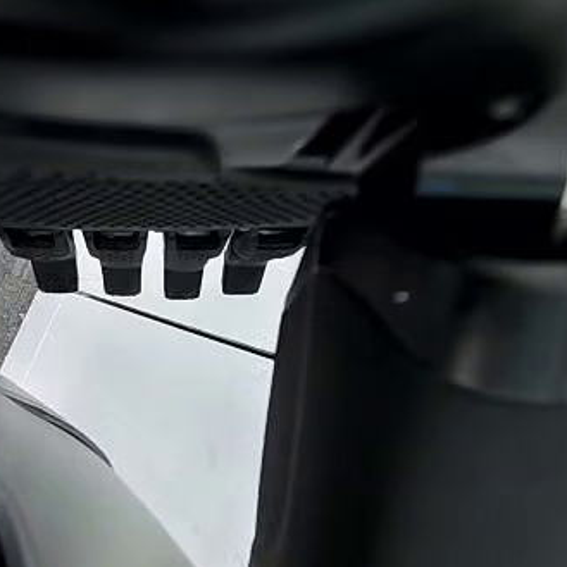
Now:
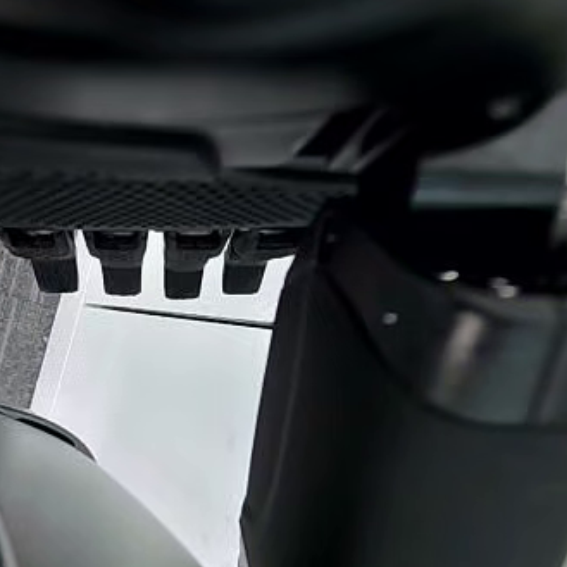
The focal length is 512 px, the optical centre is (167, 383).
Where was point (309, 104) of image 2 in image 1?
on the gripper
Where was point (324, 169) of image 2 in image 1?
on the gripper
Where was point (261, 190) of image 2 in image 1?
on the gripper
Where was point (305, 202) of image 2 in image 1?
on the gripper
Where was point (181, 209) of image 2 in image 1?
on the gripper
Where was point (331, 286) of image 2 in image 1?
on the gripper
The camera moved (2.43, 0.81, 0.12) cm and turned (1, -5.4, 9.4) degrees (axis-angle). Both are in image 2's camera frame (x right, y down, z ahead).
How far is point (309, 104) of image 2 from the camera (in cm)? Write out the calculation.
Match in image 1: it moves with the camera, so can't triangulate
Depth by eye ≈ 4.9 cm
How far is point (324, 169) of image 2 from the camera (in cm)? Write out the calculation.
Match in image 1: it moves with the camera, so can't triangulate
Depth by eye ≈ 5.7 cm
